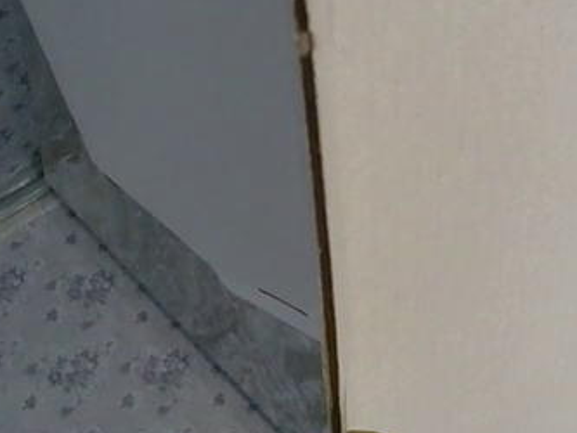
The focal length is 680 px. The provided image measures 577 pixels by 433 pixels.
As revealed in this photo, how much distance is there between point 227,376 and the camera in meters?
0.69

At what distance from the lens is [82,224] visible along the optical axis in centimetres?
74.2

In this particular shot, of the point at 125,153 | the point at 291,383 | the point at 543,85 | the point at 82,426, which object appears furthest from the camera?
the point at 82,426

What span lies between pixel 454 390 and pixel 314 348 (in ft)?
1.18

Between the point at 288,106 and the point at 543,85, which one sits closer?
the point at 543,85

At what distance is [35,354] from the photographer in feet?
2.18

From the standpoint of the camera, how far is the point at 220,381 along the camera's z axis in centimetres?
68.3

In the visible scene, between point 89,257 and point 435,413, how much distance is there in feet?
2.13

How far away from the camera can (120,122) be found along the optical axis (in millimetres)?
442

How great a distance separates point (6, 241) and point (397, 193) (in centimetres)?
69.4

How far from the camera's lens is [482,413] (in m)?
0.13

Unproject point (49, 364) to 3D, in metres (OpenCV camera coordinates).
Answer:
(-0.228, 0.142, 0.662)

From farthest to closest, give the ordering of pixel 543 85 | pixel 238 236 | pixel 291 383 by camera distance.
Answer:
1. pixel 291 383
2. pixel 238 236
3. pixel 543 85

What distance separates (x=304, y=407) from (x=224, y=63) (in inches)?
13.44

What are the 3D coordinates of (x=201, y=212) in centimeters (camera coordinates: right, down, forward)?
(-5.1, -0.3, 40.9)

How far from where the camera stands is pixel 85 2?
1.211 ft

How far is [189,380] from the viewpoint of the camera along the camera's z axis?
0.68 metres

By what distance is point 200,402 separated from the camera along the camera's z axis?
0.67m

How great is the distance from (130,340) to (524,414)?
594 mm

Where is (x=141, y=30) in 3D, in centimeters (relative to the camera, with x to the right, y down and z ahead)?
(-7.1, -9.0, 33.4)

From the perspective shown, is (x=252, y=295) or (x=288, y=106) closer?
(x=288, y=106)

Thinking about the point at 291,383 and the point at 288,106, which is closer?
the point at 288,106

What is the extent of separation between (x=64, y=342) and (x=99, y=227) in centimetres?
11.8
